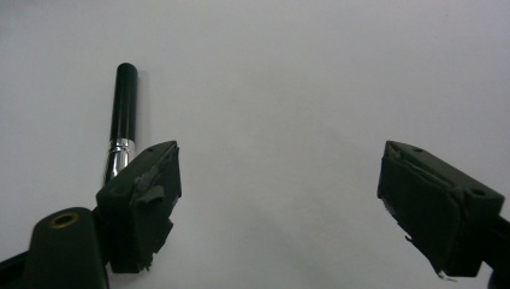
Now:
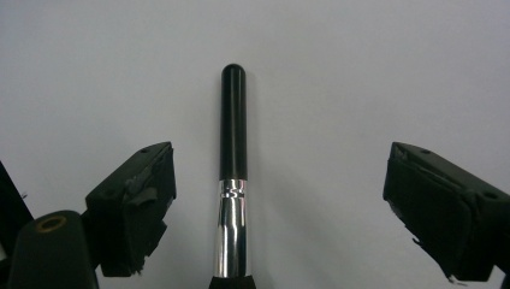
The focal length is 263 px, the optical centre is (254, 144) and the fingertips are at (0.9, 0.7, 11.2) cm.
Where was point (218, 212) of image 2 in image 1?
[106, 166]
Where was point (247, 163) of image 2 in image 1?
[133, 128]
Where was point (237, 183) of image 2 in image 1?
[121, 141]
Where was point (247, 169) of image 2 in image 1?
[134, 133]
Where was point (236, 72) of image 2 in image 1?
[127, 69]
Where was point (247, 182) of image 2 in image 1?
[133, 142]
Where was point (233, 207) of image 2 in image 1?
[118, 158]
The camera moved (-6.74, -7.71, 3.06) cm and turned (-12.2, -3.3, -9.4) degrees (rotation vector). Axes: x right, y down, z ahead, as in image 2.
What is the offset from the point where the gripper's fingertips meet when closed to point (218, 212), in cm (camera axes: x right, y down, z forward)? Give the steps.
Match in image 1: (106, 166)
Lens distortion: small
With the camera's turn undone = (106, 166) rotated by (12.2, 3.3, 9.4) degrees = (126, 87)
Parallax in y = 87 − 212 = -125 px
Pixels from centre = 87 − 144 = -57 px
Depth = (focal length × move down − pixels from centre × move ahead) ÷ parallax = (263 × (-7.71) − (-57) × 3.06) ÷ (-125) = (-2027.73 − (-174.42)) ÷ (-125) = -1853.31 ÷ (-125) = 14.8 cm
Right of the camera = (x − centre x) × depth ÷ focal length = (218 − 254) × 14.8 ÷ 263 = -2.0 cm
Down from the camera = (y − centre y) × depth ÷ focal length = (212 − 144) × 14.8 ÷ 263 = 3.8 cm
From the fingertips = (right, down, depth) − fingertips = (-2.0, 3.8, 14.8) − (0.9, 0.7, 11.2) = (-2.9, 3.1, 3.6) cm
Between the fingers? no
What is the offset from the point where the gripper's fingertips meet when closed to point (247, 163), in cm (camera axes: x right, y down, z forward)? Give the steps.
Match in image 1: (133, 128)
Lens distortion: small
With the camera's turn undone = (133, 128) rotated by (12.2, 3.3, 9.4) degrees = (155, 52)
Parallax in y = 52 − 163 = -111 px
Pixels from centre = 52 − 144 = -92 px
Depth = (focal length × move down − pixels from centre × move ahead) ÷ parallax = (263 × (-7.71) − (-92) × 3.06) ÷ (-111) = (-2027.73 − (-281.52)) ÷ (-111) = -1746.21 ÷ (-111) = 15.7 cm
Right of the camera = (x − centre x) × depth ÷ focal length = (247 − 254) × 15.7 ÷ 263 = -0.4 cm
Down from the camera = (y − centre y) × depth ÷ focal length = (163 − 144) × 15.7 ÷ 263 = 1.1 cm
From the fingertips = (right, down, depth) − fingertips = (-0.4, 1.1, 15.7) − (0.9, 0.7, 11.2) = (-1.3, 0.4, 4.5) cm
Between the fingers? no
